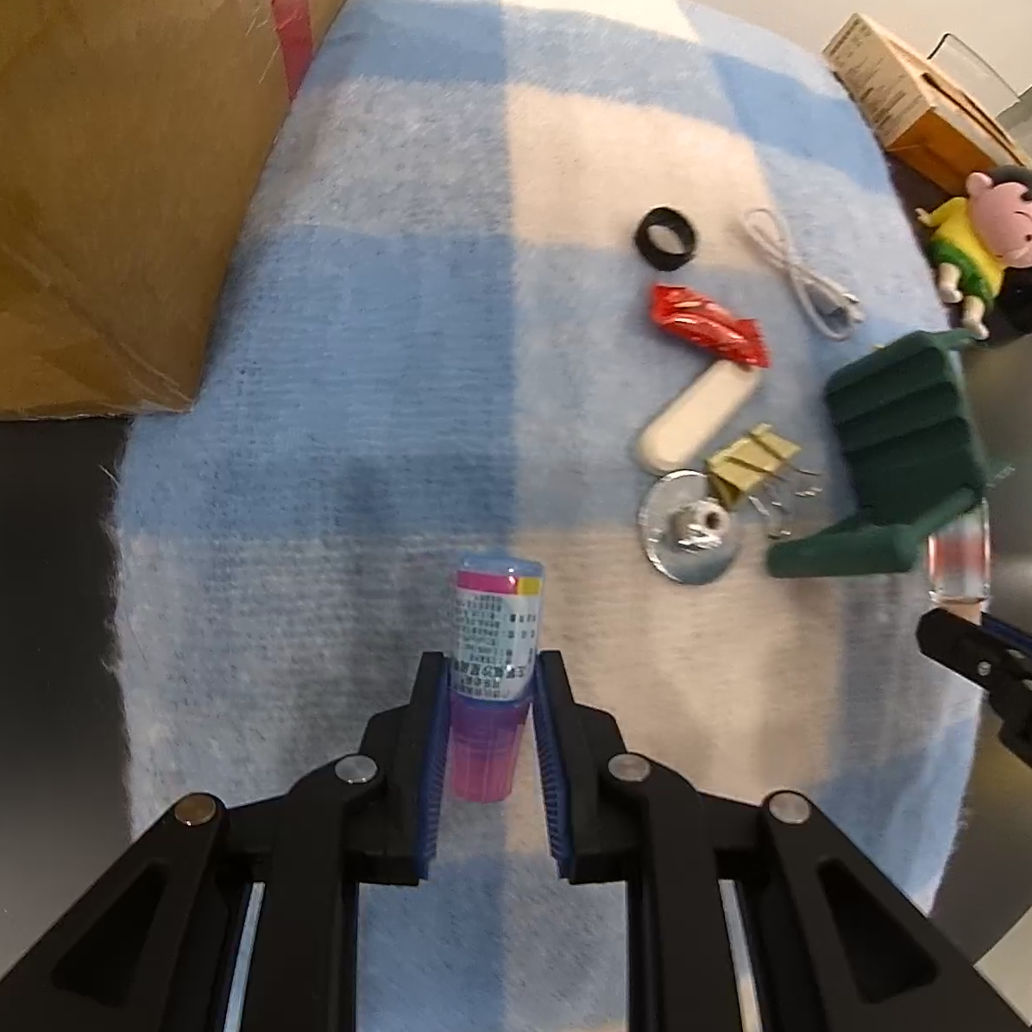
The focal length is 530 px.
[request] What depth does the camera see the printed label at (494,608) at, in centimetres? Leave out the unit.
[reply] 10.8
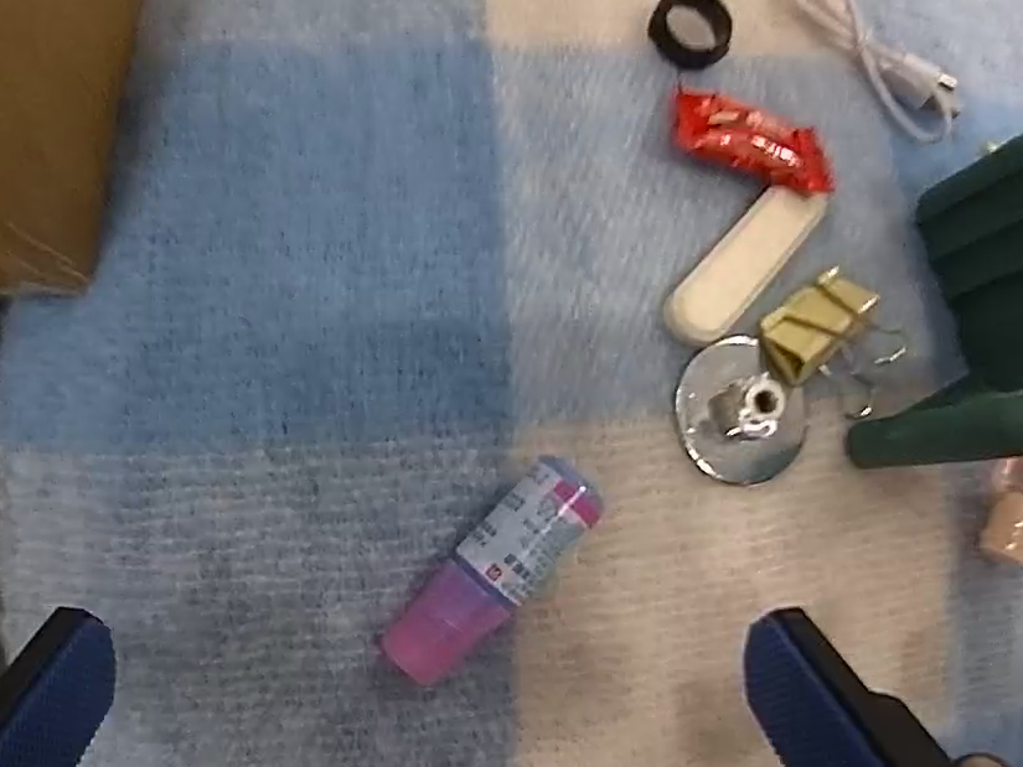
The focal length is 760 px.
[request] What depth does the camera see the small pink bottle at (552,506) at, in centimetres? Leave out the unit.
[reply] 15.8
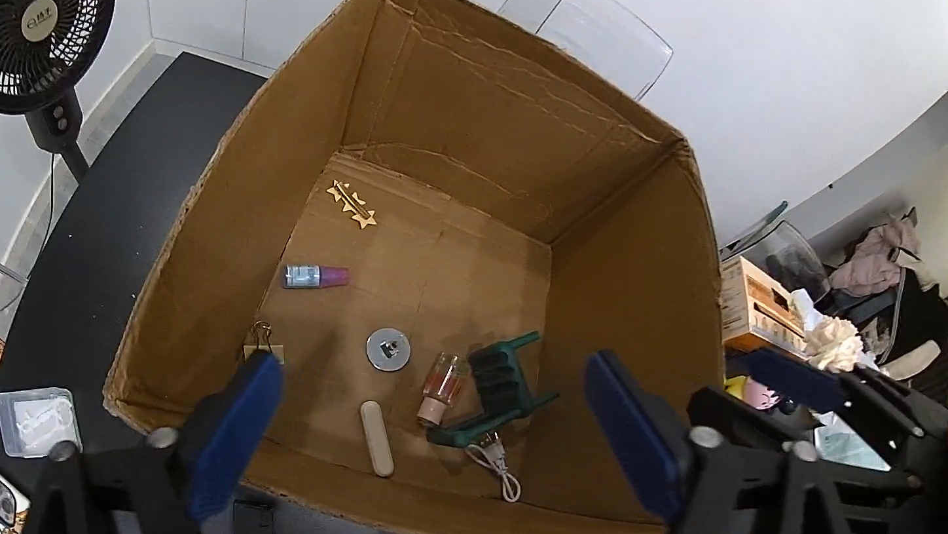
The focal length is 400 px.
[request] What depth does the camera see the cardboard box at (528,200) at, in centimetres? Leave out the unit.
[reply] 40.3
